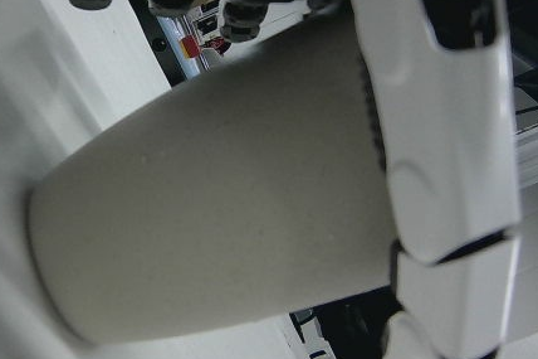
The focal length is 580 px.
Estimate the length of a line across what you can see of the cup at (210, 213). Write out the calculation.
Actual size ~ 6.1 cm
Opposite edges: (180, 86), (236, 324)
Size in pixels = sqrt((236 - 180)**2 + (324 - 86)**2) = 244 px
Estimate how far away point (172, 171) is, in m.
0.13
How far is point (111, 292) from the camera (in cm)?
14.6
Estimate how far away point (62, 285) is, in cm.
15.1
